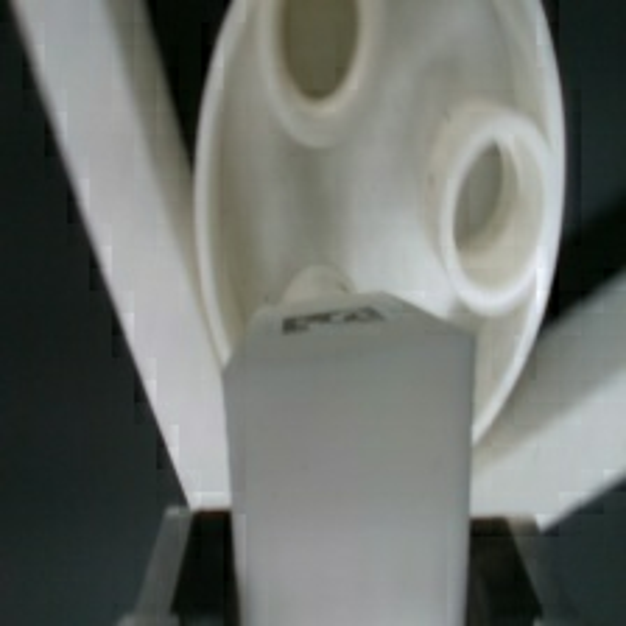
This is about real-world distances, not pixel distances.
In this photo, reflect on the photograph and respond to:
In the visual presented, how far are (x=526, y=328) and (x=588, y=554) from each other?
0.089m

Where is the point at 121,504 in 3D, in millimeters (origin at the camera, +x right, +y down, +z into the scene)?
(-75, 42, 169)

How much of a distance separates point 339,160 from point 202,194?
0.145ft

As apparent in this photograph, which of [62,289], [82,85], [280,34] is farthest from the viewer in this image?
[62,289]

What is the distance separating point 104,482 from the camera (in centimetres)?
16.7

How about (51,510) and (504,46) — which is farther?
(51,510)

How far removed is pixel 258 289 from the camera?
14.4 centimetres

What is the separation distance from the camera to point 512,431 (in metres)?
0.139

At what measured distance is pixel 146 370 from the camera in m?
0.127

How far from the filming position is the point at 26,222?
0.148 metres

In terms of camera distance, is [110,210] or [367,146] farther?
[367,146]

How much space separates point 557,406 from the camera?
137 millimetres

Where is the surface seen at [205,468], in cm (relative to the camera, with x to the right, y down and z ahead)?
(-3.4, 2.7, 13.4)

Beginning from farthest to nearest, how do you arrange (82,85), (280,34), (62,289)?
1. (62,289)
2. (280,34)
3. (82,85)

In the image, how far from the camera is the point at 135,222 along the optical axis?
119 mm

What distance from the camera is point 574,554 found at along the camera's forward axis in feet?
0.596

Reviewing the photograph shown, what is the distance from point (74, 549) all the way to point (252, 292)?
0.097 meters

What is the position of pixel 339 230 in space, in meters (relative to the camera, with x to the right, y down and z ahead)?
(0.007, -0.014, 0.143)

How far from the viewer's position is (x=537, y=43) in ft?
0.379

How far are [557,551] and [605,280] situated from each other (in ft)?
0.217

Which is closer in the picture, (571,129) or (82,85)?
(82,85)

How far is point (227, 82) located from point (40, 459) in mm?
113

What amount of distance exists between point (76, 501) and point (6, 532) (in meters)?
0.029
